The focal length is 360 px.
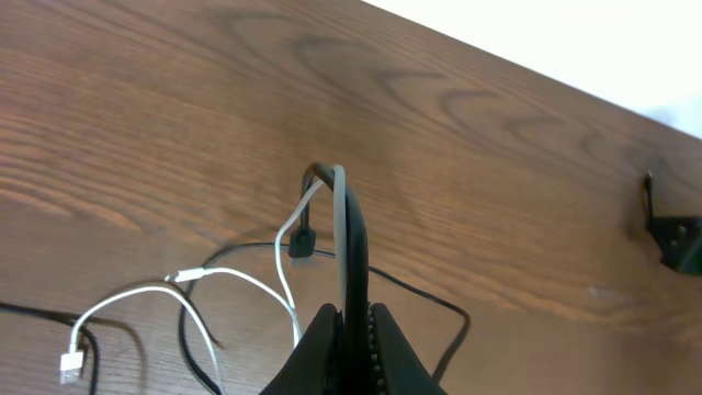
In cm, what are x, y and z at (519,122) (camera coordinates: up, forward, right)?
(10.8, 50.7, 23.6)

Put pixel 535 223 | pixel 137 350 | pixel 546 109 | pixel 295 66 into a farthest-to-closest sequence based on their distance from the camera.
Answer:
pixel 546 109, pixel 535 223, pixel 295 66, pixel 137 350

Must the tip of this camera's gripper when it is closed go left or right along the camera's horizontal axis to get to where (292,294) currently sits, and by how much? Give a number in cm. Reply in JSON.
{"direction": "left", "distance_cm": 6.3}

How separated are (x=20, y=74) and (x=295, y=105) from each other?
10.36 inches

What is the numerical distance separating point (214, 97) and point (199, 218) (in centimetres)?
13.4

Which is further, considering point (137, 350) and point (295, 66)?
point (295, 66)

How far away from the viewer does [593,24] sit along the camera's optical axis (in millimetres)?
441

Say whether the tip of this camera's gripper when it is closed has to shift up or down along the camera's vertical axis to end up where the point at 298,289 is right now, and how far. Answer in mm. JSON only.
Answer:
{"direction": "down", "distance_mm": 62}

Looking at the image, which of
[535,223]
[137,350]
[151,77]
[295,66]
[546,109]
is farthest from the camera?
[546,109]

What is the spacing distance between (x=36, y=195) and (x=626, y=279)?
2.356 feet

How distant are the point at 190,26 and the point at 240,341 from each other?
1.127 ft

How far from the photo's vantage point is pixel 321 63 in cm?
43.4

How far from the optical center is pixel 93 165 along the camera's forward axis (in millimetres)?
341

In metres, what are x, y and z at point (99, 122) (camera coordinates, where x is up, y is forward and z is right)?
(0.075, 0.349, -0.252)

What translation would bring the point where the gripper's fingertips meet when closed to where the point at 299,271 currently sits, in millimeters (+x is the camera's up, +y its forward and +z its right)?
(-44, 282, -56)

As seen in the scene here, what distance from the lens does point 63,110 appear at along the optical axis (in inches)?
13.48

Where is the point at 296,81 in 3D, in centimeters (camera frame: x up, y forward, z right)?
(13.7, 42.0, -6.7)

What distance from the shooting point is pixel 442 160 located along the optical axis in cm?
45.6

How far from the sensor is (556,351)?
44.9cm

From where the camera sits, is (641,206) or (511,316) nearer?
(511,316)

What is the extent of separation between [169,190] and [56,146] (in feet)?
0.354

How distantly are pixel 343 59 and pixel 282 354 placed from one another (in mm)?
346

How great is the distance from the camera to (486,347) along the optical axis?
1.387 feet

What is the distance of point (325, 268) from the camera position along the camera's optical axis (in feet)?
1.265

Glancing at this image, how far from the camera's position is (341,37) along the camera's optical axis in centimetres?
44.9

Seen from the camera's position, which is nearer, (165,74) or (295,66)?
(165,74)

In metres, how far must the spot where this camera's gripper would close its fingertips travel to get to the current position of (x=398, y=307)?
0.323
